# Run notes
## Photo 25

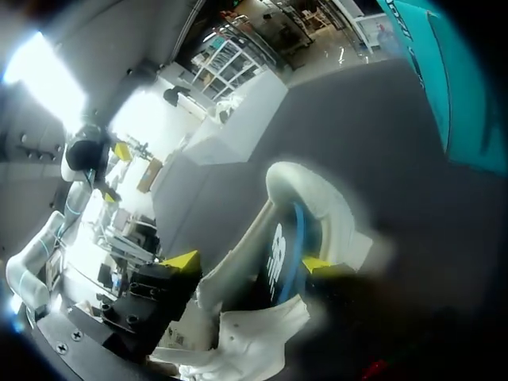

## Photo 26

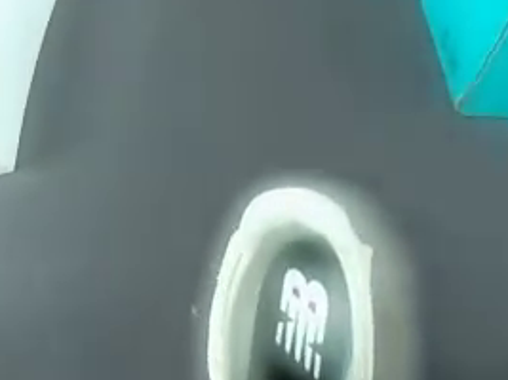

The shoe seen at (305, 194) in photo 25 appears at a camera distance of 0.105 m.
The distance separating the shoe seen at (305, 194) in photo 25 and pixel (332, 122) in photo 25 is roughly 0.217 m.
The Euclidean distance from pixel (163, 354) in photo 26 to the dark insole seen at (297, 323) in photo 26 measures 0.115 m.
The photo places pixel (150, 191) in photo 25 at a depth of 3.640 m.
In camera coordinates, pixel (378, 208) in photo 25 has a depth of 0.139 m.
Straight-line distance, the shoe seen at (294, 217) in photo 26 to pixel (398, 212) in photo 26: 0.117 m.
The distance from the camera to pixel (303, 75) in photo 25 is 2.437 m.
